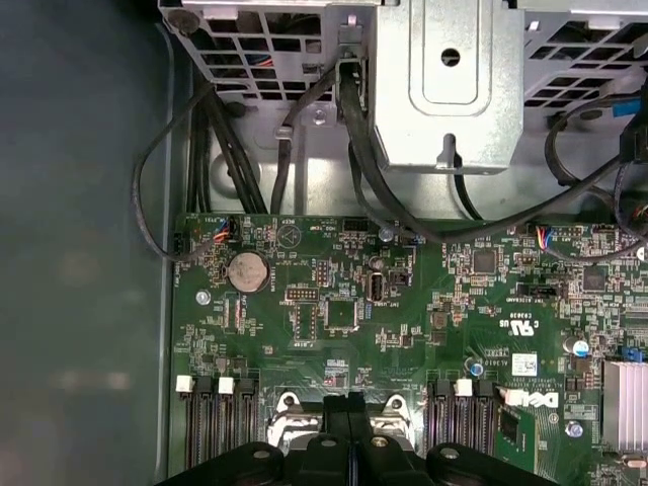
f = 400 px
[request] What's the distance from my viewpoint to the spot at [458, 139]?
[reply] It's about 12.8 cm away.
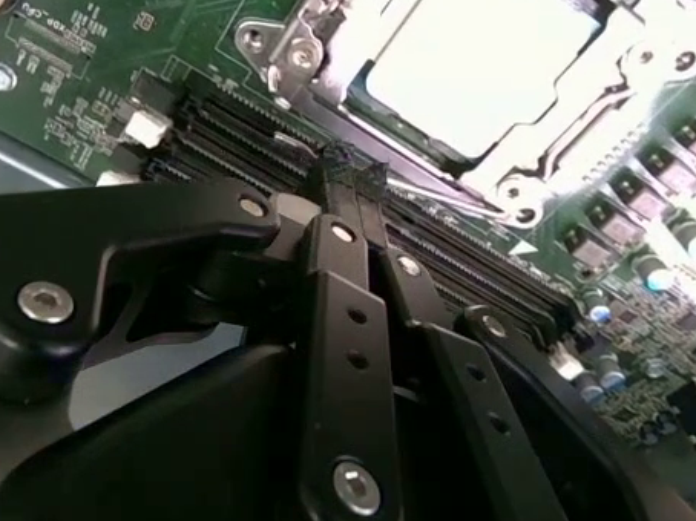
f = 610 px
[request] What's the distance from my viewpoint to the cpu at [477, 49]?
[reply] It's about 14.7 cm away.
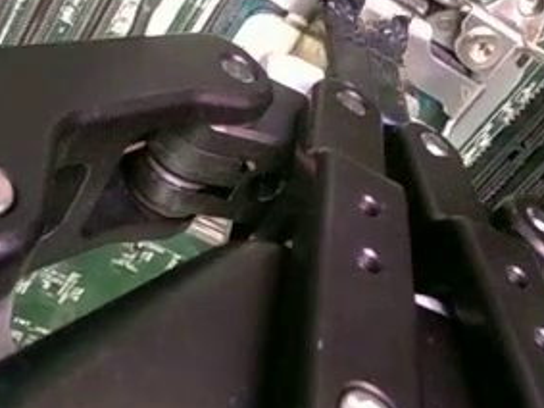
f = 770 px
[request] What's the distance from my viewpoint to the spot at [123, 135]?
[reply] It's about 9.6 cm away.
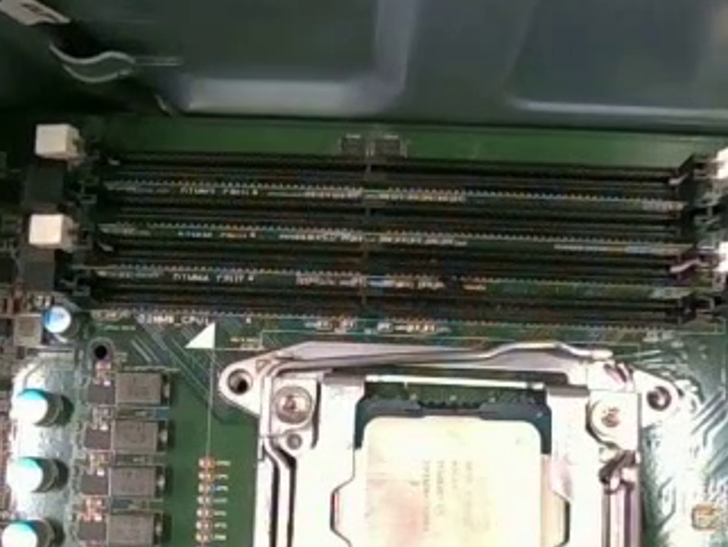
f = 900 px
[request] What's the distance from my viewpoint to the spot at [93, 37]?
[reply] It's about 18.7 cm away.
